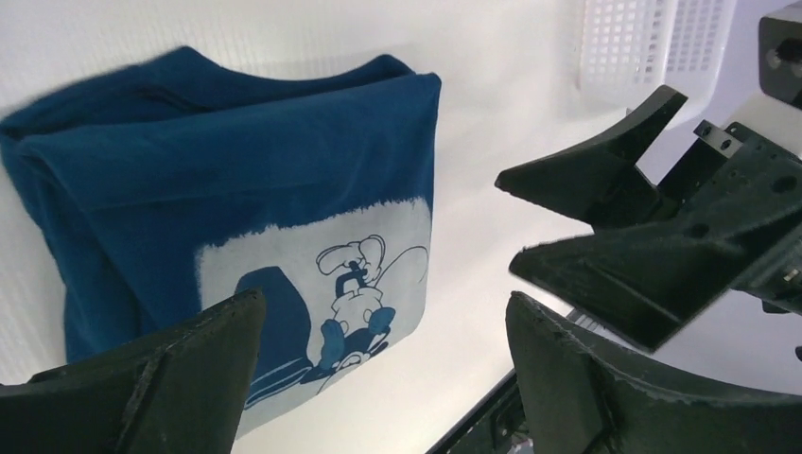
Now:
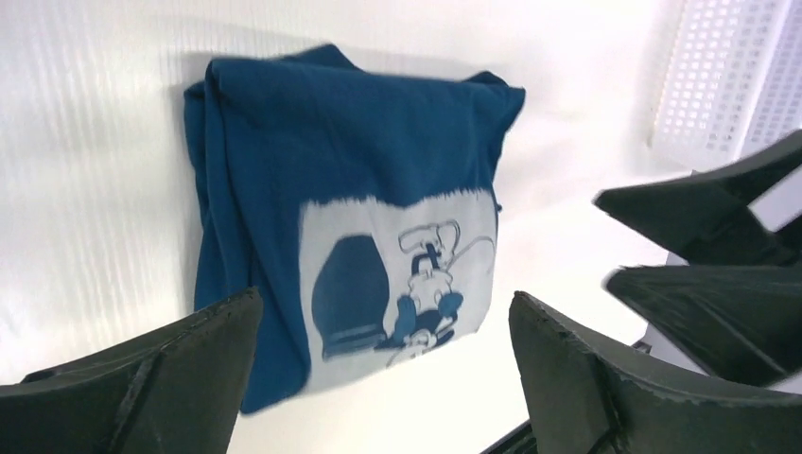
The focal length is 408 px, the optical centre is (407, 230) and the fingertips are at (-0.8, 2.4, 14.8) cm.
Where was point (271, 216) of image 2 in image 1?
[159, 272]
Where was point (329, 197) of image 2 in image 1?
[225, 237]
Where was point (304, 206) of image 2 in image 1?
[198, 253]
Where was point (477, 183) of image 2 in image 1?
[401, 193]
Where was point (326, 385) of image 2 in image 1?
[256, 424]
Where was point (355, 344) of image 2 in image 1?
[278, 382]
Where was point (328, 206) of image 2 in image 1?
[226, 247]
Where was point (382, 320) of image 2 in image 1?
[306, 350]
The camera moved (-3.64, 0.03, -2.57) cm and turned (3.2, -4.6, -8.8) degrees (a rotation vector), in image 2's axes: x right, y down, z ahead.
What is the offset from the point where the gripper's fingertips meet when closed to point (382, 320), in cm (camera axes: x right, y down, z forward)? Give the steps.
Same point in image 1: (306, 350)
Lens distortion: small
Without the rotation = (306, 350) rotated by (-3.2, 4.6, 8.8) degrees = (320, 358)
Parallax in x = 320 - 382 = -62 px
Pixels from centre = 320 - 407 = -87 px
Depth = (focal length · move right - pixels from centre · move ahead) / parallax = (408 · (-3.64) - (-87) · (-2.57)) / (-62) = (-1485.12 - 223.59) / (-62) = -1708.71 / (-62) = 27.6 cm
Right of the camera = (x - centre x) · depth / focal length = (382 - 407) · 27.6 / 408 = -1.7 cm
Down from the camera = (y - centre y) · depth / focal length = (320 - 230) · 27.6 / 408 = 6.1 cm
Offset = (right, down, depth) - fingertips = (-1.7, 6.1, 27.6) - (-0.8, 2.4, 14.8) = (-0.9, 3.7, 12.8) cm
Between the fingers? no
